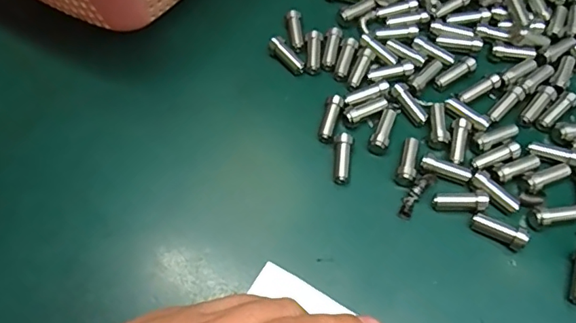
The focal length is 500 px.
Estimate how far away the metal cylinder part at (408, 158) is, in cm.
27.2
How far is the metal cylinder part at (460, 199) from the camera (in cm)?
25.9
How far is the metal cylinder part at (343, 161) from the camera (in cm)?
27.4
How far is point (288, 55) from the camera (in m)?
0.304
